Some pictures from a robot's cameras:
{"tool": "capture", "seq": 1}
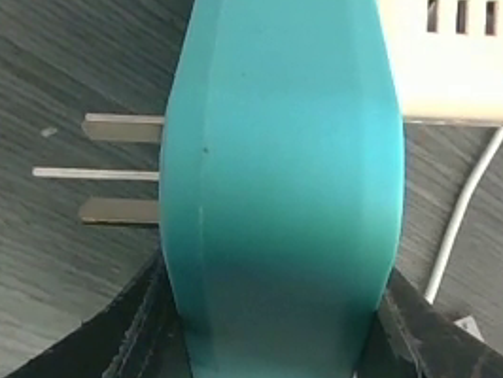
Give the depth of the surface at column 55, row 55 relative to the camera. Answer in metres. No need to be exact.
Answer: 0.18
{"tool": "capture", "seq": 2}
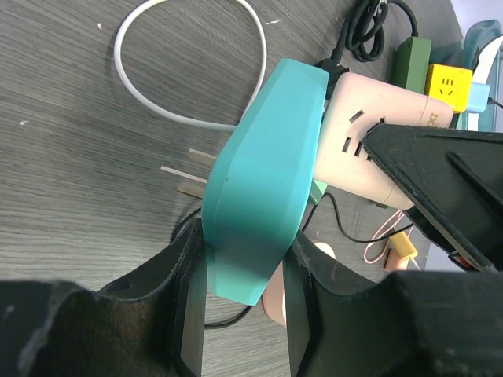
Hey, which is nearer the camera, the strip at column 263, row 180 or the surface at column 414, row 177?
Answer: strip at column 263, row 180
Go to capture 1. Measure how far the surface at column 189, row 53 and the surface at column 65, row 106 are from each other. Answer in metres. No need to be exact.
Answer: 0.08
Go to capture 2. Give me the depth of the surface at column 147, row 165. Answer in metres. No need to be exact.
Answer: 0.22
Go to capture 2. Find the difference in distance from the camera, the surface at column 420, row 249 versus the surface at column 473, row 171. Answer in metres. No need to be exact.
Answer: 0.58
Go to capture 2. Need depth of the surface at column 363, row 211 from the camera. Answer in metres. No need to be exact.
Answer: 0.47
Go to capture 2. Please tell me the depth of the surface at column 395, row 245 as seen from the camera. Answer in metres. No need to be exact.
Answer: 0.52
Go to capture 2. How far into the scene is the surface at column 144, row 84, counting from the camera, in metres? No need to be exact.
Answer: 0.21
